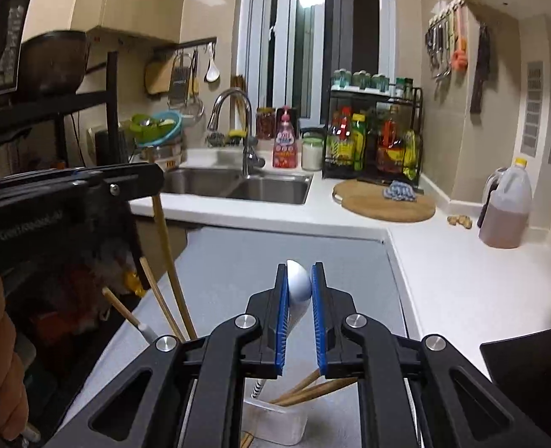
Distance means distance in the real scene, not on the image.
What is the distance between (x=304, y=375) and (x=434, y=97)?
97.3 centimetres

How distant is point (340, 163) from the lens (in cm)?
98.3

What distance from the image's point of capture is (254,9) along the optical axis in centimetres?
99.7

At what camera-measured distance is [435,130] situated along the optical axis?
759mm

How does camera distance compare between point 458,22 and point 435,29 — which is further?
point 435,29

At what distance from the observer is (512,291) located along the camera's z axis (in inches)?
13.79

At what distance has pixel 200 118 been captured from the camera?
1187 millimetres

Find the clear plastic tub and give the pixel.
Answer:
(276, 422)

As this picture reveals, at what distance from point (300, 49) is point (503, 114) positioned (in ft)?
3.154

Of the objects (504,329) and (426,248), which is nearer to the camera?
(504,329)

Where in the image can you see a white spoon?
[299, 283]

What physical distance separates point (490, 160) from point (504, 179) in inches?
5.66

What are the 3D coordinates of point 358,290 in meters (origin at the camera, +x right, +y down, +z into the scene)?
(0.165, 0.134, 0.487)

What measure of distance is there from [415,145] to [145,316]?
1041 mm

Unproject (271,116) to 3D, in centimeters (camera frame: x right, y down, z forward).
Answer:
(-2.4, -49.9, 113.3)

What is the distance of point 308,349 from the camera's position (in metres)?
0.369

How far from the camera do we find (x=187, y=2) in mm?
919

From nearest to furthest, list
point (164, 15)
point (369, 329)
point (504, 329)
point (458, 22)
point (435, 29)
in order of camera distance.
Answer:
point (369, 329), point (504, 329), point (458, 22), point (435, 29), point (164, 15)

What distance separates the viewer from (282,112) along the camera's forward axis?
1098 mm
